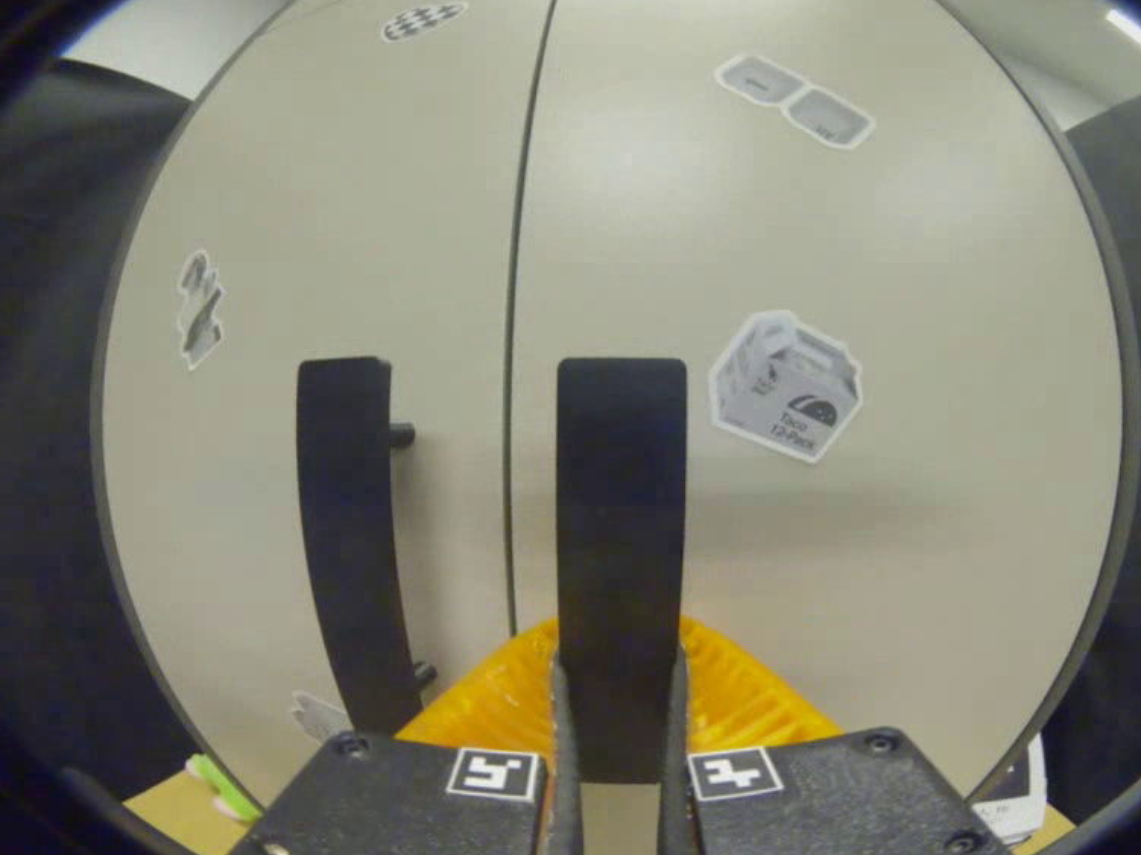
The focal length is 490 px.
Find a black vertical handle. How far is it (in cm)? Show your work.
Pixel: (625, 395)
Edge pixels: (558, 571), (681, 571)
Span in the image = 681 - 558 = 123 px
True span ~ 2.7 cm
Distance = focal length * true span / span in the image = 490 * 2.7 / 123 = 10.8 cm
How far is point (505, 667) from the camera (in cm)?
10.4
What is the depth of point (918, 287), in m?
0.12
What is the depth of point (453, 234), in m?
0.13
